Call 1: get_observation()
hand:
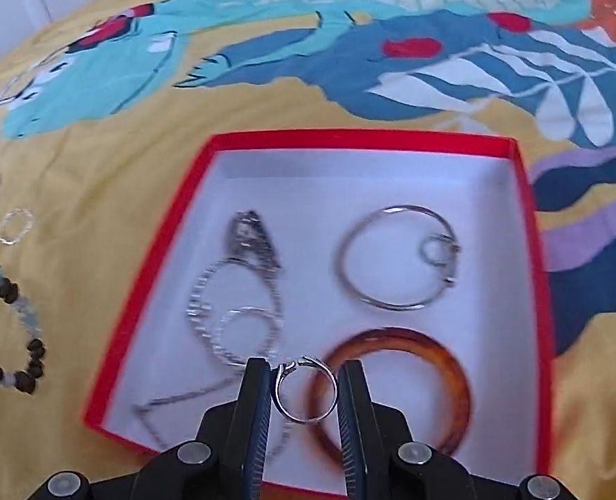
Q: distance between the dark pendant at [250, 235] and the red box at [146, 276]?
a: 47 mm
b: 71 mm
b
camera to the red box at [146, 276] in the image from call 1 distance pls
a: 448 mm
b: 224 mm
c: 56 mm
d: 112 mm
b
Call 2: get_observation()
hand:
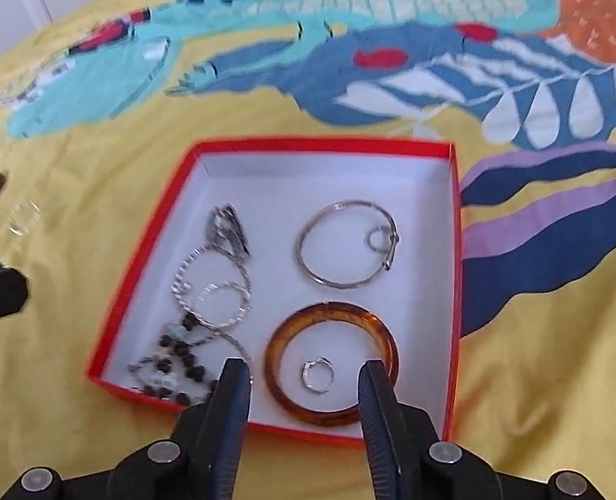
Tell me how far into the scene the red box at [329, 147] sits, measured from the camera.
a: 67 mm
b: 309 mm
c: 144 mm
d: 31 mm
b
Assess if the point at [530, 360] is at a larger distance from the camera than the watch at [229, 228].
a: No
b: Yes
a
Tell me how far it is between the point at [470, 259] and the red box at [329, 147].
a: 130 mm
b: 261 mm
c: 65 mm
a
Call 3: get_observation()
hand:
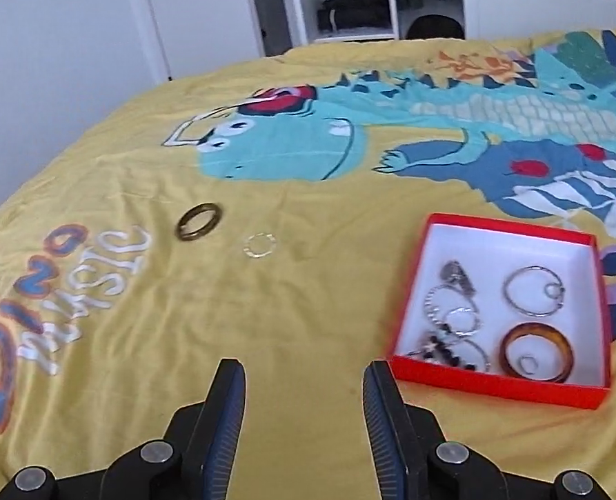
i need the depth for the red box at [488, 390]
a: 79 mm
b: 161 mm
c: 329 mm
c
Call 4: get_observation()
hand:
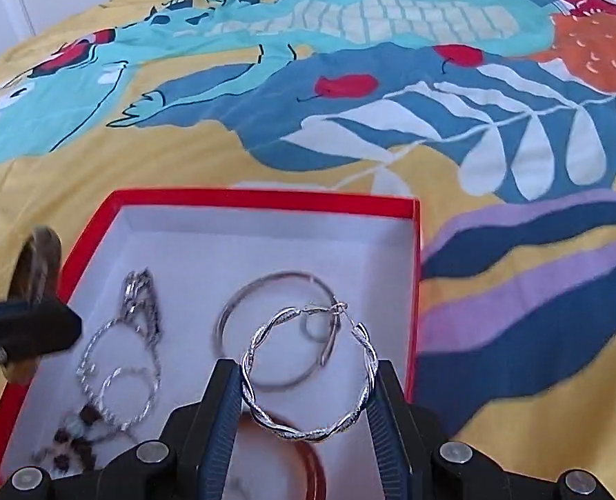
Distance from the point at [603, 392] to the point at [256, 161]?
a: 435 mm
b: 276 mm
b
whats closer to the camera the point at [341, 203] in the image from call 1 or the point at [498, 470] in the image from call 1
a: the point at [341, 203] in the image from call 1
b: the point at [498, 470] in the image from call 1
b
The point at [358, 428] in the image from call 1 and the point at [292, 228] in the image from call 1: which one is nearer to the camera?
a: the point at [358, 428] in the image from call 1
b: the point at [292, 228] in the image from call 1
a
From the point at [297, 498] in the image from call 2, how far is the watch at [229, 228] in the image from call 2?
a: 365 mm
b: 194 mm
b
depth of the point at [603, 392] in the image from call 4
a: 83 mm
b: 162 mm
b
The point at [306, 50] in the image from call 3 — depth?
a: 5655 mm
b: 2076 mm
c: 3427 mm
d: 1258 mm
d
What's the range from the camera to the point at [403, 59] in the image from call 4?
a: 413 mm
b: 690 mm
a
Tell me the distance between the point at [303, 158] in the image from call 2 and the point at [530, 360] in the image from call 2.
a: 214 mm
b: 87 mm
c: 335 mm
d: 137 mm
a
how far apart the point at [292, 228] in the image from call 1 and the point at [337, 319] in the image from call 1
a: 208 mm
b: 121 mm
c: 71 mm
c
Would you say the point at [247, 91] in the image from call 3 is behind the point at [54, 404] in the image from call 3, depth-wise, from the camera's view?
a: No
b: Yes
b
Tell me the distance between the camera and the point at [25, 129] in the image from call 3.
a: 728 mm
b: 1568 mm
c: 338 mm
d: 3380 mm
b
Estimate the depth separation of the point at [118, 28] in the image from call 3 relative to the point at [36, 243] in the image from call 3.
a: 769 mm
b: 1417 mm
b
